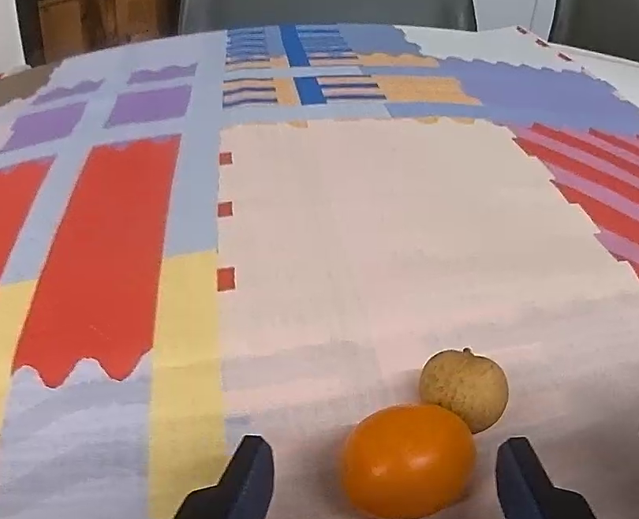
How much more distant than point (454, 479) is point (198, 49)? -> about 32.9 cm
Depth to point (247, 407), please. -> about 15.0 cm
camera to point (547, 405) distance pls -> about 15.0 cm
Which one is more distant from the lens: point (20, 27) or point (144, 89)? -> point (20, 27)
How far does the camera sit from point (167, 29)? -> about 109.8 cm
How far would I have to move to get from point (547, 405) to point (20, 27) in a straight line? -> about 126.5 cm
